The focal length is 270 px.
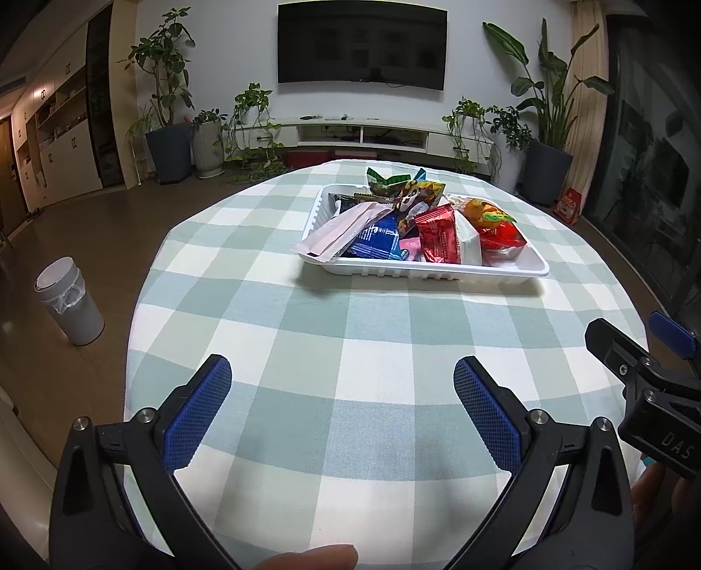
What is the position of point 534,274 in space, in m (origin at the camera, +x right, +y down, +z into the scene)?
(0.214, -0.009, 0.248)

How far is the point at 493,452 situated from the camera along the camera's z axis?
0.222ft

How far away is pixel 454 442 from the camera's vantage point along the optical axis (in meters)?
0.15

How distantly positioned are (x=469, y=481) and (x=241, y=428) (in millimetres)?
156

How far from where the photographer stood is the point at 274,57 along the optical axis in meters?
1.59

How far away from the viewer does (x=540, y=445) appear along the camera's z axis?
50mm

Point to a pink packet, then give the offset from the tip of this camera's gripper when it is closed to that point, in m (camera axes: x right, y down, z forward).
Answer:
(338,230), offset (-0.005, -0.086, 0.136)

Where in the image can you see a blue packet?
[377, 241]

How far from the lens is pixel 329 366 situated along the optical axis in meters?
0.20

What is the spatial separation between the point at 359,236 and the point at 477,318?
0.476ft

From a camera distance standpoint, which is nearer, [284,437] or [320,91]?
[284,437]

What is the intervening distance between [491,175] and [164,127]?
2969mm

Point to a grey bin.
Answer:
(70, 303)

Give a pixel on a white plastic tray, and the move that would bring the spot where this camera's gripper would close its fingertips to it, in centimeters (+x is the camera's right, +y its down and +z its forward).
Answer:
(438,272), offset (9.6, -4.5, 13.0)

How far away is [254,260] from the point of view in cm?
29.5

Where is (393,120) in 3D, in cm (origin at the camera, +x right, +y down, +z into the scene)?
(39.8, -129.0, 186.1)

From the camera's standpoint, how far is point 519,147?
5.625 ft

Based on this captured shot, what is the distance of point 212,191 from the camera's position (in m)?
1.88

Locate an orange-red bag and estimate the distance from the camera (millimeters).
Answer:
(495, 224), 281 millimeters

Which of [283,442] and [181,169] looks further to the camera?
[181,169]

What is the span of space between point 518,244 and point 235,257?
0.34 meters

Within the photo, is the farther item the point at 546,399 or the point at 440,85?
the point at 440,85

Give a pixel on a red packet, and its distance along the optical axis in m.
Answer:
[440,237], 0.273 m
